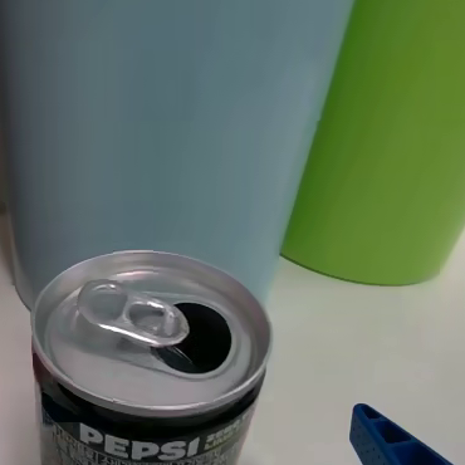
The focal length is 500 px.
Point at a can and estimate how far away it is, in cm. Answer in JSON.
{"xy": [147, 397], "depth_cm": 9.3}
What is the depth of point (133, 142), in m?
0.181
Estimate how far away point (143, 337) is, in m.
0.104
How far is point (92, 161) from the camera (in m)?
0.189
